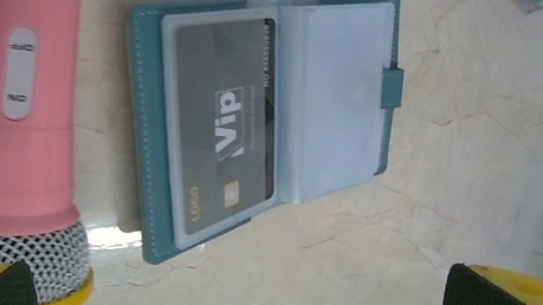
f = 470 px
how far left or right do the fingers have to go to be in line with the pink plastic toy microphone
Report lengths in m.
0.064 m to the left.
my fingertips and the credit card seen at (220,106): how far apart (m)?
0.105 m.
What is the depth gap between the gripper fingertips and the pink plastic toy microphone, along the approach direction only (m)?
0.037 m.
